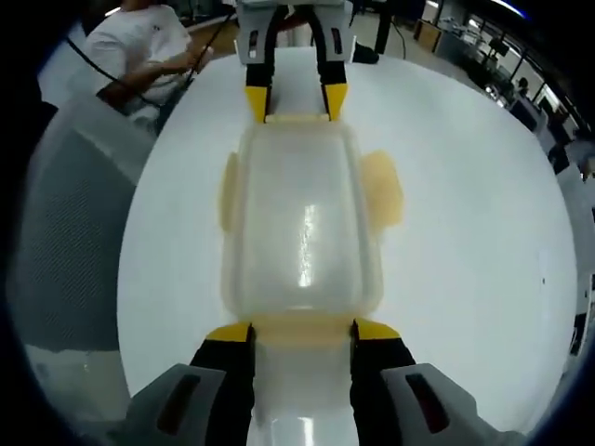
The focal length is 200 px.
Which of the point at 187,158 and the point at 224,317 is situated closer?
the point at 224,317

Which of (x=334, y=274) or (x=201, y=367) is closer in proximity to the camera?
(x=201, y=367)

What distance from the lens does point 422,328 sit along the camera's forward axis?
12.1 cm

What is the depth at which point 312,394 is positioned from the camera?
0.356ft

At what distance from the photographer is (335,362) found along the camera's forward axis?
0.117m

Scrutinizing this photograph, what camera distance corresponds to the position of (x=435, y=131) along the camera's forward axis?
0.189 meters

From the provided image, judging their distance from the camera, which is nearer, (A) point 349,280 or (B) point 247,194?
(A) point 349,280

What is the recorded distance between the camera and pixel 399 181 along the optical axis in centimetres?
16.2

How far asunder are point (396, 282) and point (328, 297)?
58 millimetres

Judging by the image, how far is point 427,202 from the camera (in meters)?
0.156

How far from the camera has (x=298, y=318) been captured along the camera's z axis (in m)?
0.116

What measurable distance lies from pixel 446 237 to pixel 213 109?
304mm

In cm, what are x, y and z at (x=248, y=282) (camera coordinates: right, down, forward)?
(-3.4, 3.5, 12.4)

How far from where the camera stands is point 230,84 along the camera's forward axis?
0.226 m

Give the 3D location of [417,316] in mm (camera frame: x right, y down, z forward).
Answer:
(93, 70, 125)

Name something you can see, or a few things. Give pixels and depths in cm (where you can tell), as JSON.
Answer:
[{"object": "container", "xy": [302, 224], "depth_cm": 13.5}, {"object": "white shirt", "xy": [139, 51]}]

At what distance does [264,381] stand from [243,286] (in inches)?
3.03

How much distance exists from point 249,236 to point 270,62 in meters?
0.156
